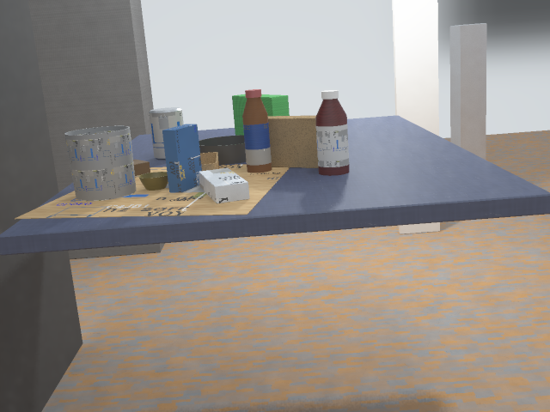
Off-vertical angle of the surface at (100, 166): 1°
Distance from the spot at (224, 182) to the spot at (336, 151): 9.0 inches
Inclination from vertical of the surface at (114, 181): 2°
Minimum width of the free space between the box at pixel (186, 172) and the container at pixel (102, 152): 2.5 inches
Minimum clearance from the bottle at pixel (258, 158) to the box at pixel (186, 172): 4.2 inches
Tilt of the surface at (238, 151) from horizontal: 89°
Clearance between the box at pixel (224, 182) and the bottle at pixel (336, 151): 6.3 inches
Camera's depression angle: 14°
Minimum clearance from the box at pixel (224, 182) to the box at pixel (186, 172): 0.3 inches
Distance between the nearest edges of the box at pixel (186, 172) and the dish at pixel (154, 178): 0.7 inches
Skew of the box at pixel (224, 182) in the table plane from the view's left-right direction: 73°
